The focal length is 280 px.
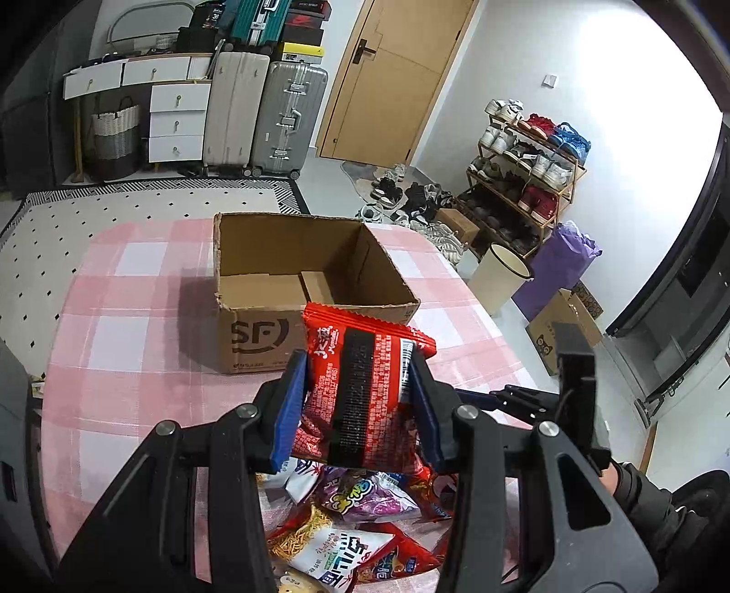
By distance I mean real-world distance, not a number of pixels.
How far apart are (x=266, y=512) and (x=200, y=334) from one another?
216 millimetres

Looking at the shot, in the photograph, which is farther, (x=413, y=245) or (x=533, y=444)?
(x=413, y=245)

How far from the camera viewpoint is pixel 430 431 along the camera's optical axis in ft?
0.246

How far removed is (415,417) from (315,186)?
1.910 metres

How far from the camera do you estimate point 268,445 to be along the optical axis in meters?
0.065

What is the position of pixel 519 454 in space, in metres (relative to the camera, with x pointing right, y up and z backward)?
(0.045, -0.046, -0.060)

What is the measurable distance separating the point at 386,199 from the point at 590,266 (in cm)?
154.0

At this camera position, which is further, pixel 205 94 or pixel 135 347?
pixel 205 94

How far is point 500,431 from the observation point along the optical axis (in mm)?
64

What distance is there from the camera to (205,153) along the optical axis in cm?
140.1

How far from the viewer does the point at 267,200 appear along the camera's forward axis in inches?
57.87

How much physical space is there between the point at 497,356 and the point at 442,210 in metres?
1.528

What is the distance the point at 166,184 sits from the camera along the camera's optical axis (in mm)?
1300

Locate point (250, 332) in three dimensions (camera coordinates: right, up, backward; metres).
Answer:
(-0.098, -0.037, -0.242)

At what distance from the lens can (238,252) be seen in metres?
0.351

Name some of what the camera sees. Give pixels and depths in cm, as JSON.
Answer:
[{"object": "open cardboard box", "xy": [314, 292], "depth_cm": 39.8}, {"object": "pink checked tablecloth", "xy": [136, 297], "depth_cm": 29.8}, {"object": "red snack packet", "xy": [365, 388], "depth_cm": 10.4}]

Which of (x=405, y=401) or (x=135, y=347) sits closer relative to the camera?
(x=405, y=401)

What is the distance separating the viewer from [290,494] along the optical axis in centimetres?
18.4
